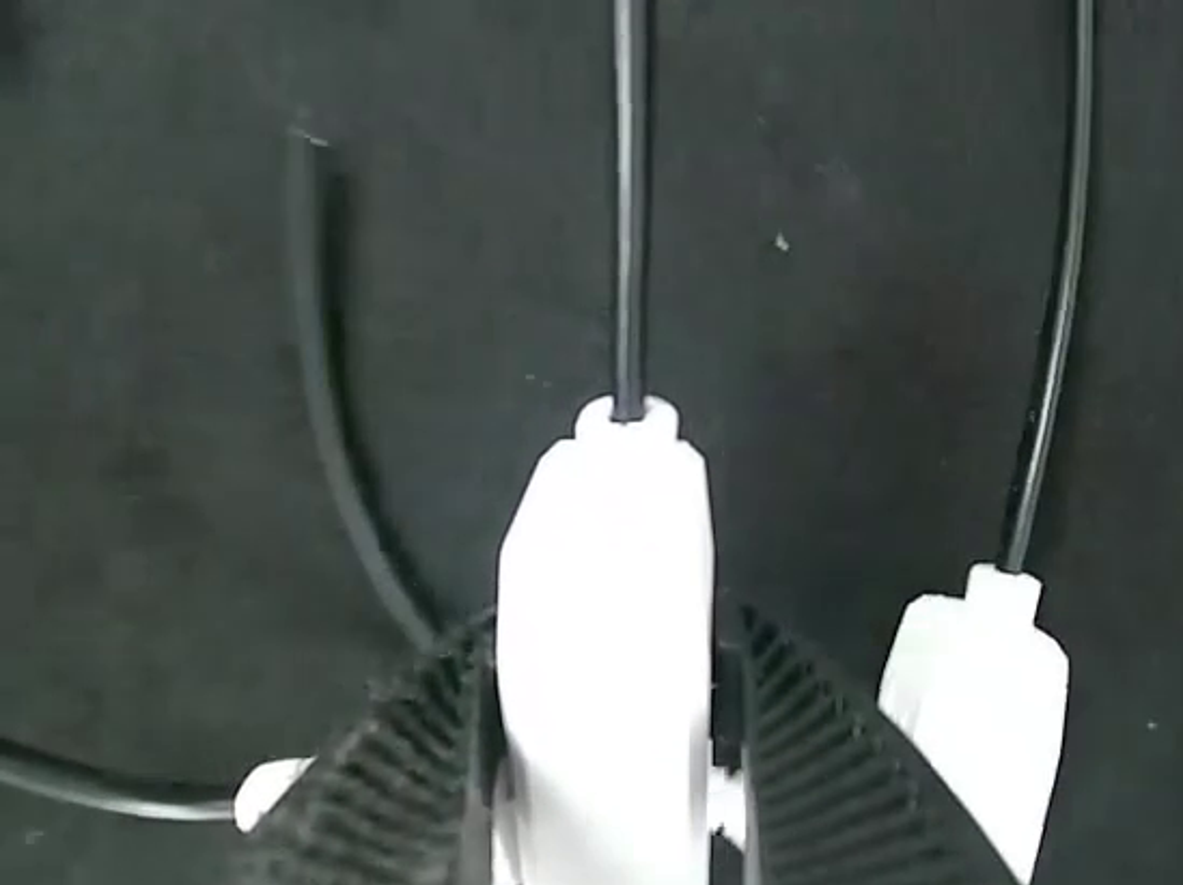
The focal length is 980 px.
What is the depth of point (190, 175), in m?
0.163
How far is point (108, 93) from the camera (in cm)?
16.2
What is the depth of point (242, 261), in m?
0.164
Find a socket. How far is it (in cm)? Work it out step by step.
Position in the image: (606, 584)
Edge pixels: (496, 661), (710, 661)
Apparent size = 710 - 496 = 214 px
Real size: about 2.4 cm
Distance = focal length * real size / apparent size = 980 * 2.4 / 214 = 11.0 cm
